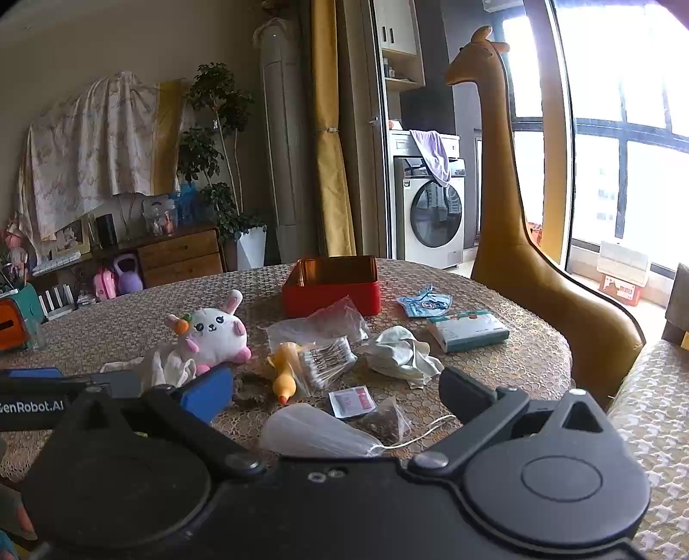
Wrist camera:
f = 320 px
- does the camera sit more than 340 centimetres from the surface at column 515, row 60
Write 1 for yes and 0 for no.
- 0
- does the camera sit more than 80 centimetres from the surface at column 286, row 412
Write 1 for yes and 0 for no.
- 0
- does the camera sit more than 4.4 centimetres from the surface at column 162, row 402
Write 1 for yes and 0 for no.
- 1
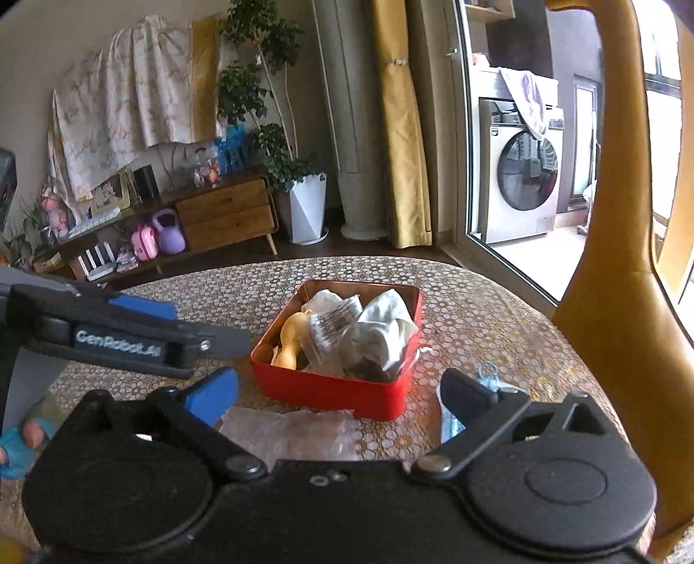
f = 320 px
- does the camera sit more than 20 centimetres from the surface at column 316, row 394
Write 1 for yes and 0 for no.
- 1
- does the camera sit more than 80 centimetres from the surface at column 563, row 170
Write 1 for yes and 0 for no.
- 1
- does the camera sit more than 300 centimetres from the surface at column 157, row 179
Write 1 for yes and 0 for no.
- 0
